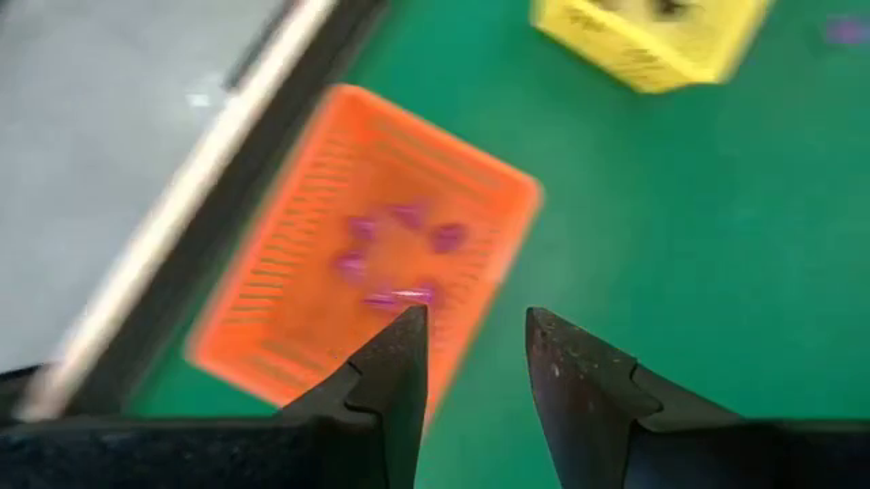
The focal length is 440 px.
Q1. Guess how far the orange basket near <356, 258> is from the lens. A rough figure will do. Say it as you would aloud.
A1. two hundred sixty-two millimetres

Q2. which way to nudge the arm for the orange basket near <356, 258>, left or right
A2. left

